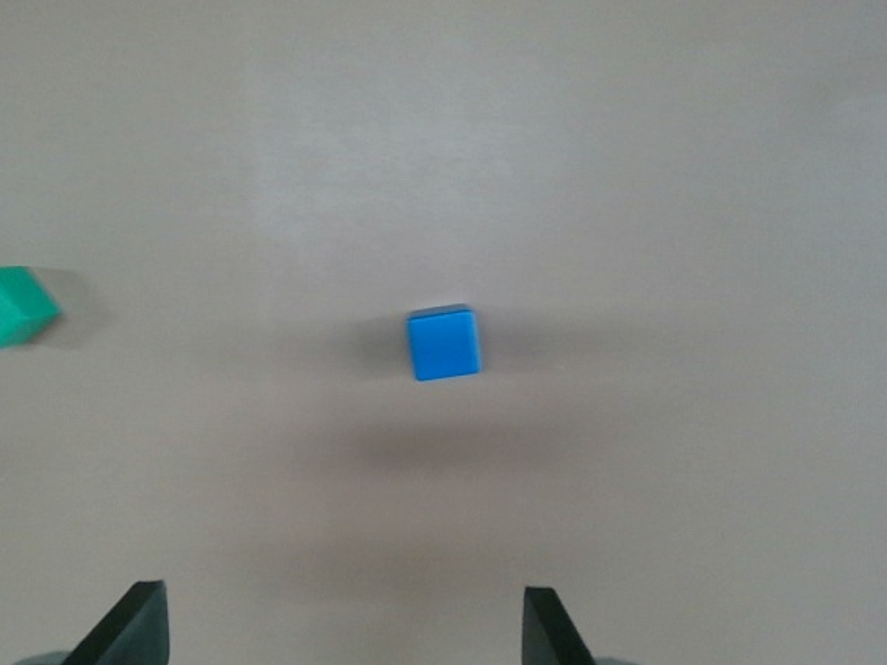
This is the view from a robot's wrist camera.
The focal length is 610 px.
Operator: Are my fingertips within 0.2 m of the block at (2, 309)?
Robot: No.
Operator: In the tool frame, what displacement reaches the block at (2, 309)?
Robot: 0.292 m to the left, then 0.078 m up, then 0.324 m forward.
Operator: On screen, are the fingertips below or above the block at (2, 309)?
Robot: Below.
